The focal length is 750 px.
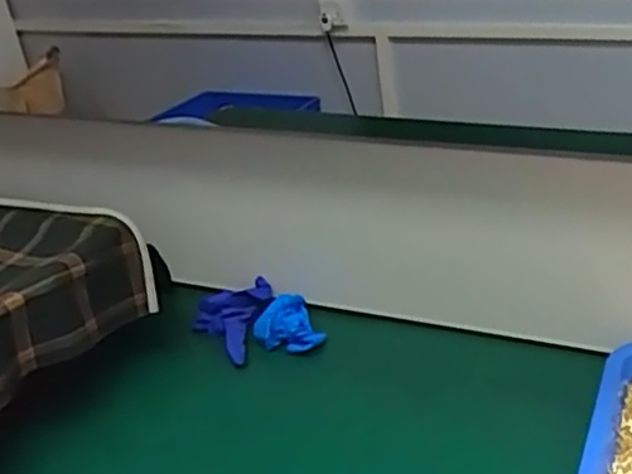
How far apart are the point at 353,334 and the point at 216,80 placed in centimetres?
194.6

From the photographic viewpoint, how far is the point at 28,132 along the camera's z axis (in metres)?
0.99

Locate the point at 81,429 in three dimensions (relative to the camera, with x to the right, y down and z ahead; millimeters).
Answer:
(-232, 192, 831)

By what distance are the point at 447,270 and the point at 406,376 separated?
0.12 m

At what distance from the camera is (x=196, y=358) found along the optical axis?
2.956 ft

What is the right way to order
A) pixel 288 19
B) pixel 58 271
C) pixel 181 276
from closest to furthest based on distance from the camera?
pixel 58 271 < pixel 181 276 < pixel 288 19

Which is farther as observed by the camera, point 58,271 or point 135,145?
point 135,145

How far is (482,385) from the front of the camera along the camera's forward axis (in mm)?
800

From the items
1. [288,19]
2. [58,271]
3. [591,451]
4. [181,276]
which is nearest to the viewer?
[591,451]

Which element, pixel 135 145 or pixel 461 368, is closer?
pixel 461 368

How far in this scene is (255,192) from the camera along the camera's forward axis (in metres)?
0.89

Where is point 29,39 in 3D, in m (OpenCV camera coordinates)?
(-0.969, -0.686, 2.713)

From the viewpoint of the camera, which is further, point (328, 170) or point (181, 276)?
point (181, 276)

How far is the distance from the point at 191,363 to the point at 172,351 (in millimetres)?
31

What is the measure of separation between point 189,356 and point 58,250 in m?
0.19

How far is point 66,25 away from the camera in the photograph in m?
2.58

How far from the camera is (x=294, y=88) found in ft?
8.53

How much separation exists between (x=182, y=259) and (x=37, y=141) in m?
0.23

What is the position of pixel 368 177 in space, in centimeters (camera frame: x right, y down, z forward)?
(5.8, -6.5, 80.8)

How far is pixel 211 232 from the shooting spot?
94.9 centimetres

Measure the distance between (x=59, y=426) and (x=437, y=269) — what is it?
1.383 ft

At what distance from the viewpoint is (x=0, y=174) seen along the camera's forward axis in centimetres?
105.6

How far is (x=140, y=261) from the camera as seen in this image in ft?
2.83
